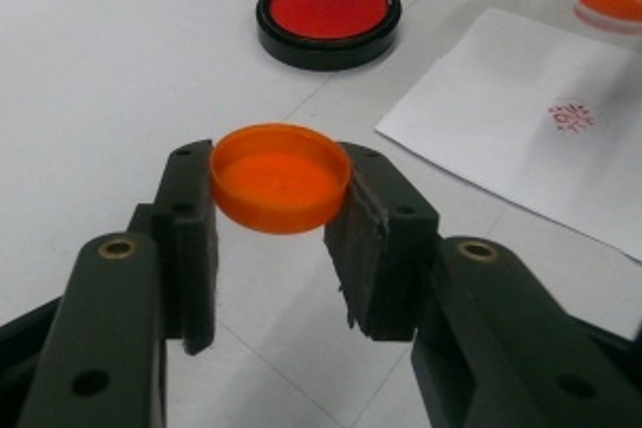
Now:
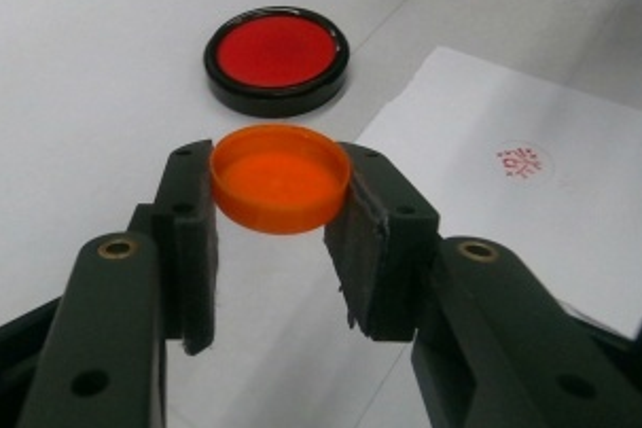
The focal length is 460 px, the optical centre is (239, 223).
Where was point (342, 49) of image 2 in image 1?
[394, 5]
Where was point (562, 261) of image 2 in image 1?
[613, 210]
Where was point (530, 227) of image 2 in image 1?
[581, 178]
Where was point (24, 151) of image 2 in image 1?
[80, 95]
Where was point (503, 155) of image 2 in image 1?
[554, 111]
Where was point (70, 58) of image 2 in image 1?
[123, 10]
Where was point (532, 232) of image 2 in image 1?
[583, 182]
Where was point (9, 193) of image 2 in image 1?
[67, 133]
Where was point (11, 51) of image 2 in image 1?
[64, 3]
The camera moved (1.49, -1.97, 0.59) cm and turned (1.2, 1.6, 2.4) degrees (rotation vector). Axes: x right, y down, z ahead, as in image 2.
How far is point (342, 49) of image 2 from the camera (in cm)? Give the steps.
In image 1: (394, 5)
Lens distortion: small
Corrected for the turn = (394, 5) rotated by (-1.2, -1.6, -2.4) degrees = (370, 13)
Parallax in y = 13 - 49 = -36 px
Pixels from centre = 13 - 223 = -210 px
Depth = (focal length * move down - pixels from centre * move ahead) / parallax = (460 * (-1.97) - (-210) * 0.59) / (-36) = (-906.2 - (-123.9)) / (-36) = -782.3 / (-36) = 21.7 cm
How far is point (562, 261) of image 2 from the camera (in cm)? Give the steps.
In image 1: (613, 210)
Lens distortion: small
Corrected for the turn = (613, 210) rotated by (-1.2, -1.6, -2.4) degrees = (591, 205)
Parallax in y = 205 - 261 = -56 px
Pixels from centre = 205 - 223 = -18 px
Depth = (focal length * move down - pixels from centre * move ahead) / parallax = (460 * (-1.97) - (-18) * 0.59) / (-56) = (-906.2 - (-10.62)) / (-56) = -895.58 / (-56) = 16.0 cm
